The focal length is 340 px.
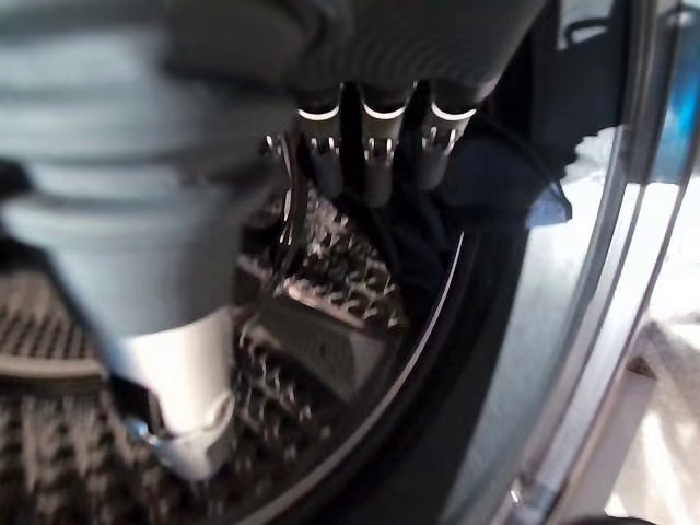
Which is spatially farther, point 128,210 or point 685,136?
point 685,136

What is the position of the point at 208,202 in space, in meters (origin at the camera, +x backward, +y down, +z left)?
(-0.063, -0.014, 0.023)

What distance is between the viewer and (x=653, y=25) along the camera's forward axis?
0.136 metres

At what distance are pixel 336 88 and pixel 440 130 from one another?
0.138 feet

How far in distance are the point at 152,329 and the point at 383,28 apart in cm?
7.3

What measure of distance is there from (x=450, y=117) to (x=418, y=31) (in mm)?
60

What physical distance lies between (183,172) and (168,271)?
21 mm

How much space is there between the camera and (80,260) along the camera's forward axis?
0.202 ft

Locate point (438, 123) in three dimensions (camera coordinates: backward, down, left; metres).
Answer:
(-0.120, -0.054, -0.036)

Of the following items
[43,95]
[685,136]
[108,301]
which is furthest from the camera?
[685,136]

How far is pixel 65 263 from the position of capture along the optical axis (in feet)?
0.202

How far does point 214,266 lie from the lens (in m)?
0.073

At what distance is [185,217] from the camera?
6.2cm

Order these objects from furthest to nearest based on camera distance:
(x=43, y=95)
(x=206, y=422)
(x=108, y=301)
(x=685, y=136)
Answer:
(x=685, y=136) > (x=206, y=422) > (x=108, y=301) > (x=43, y=95)

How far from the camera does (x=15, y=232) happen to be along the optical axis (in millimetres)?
56

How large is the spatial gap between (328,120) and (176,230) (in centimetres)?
7.6

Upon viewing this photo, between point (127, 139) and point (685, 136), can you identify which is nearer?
point (127, 139)

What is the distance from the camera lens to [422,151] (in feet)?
0.461

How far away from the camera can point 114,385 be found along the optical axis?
0.288 ft

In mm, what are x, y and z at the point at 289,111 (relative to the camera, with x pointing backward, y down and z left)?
(-65, -32, 8)

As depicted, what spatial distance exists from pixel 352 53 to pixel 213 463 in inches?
4.34

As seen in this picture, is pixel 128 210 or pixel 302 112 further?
pixel 302 112

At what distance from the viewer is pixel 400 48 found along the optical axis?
63 mm
